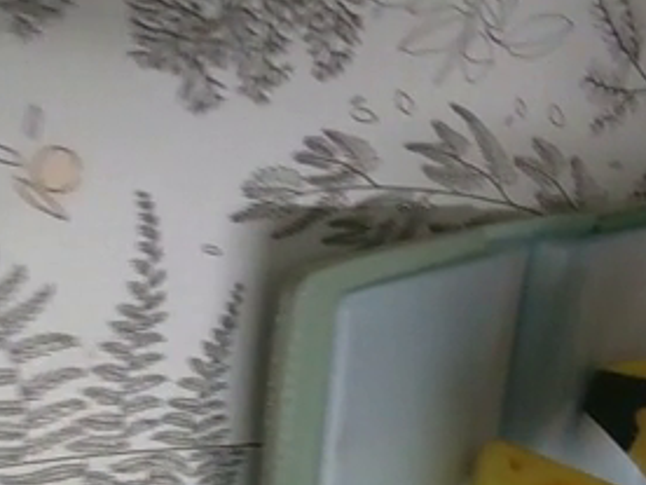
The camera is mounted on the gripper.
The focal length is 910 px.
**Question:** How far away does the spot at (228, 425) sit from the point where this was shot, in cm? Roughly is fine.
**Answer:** 18 cm.

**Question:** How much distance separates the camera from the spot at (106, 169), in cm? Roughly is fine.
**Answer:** 14 cm.

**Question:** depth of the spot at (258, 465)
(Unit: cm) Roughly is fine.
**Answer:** 18 cm.

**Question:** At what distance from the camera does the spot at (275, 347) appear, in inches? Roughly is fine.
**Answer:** 7 in.

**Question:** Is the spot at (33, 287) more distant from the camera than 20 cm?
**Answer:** No.

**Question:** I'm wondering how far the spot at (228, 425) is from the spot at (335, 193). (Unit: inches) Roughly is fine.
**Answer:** 2 in.

